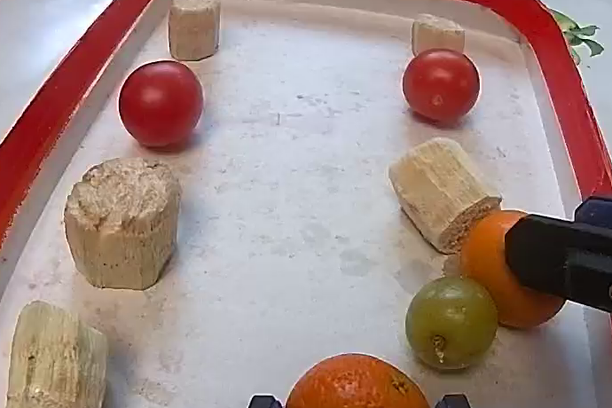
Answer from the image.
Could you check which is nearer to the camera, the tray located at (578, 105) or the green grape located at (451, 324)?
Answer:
the green grape
